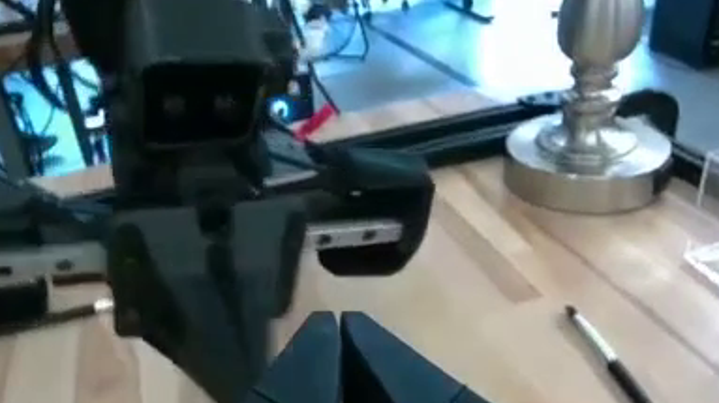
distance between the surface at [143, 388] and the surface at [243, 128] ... 8.2 in.
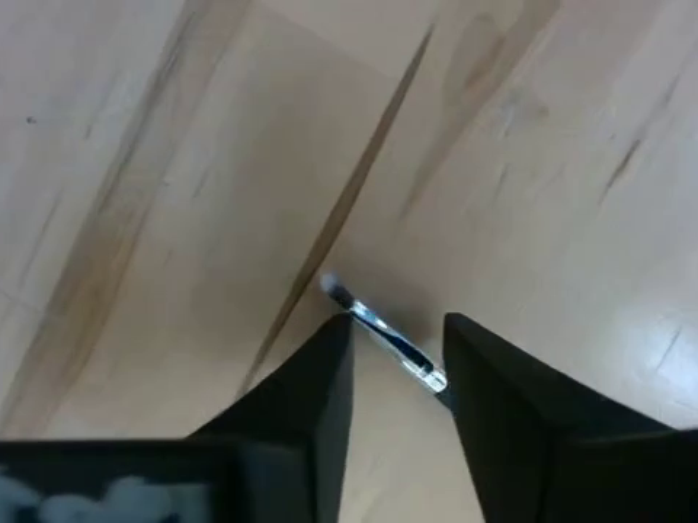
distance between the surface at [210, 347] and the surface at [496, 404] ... 2.3 in.
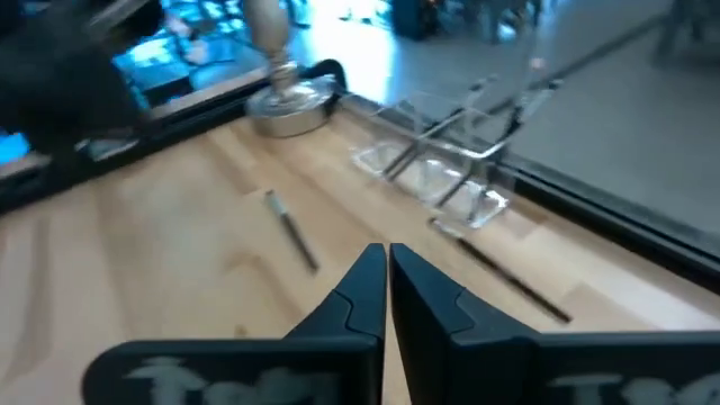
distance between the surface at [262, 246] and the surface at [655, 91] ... 99.4 in.
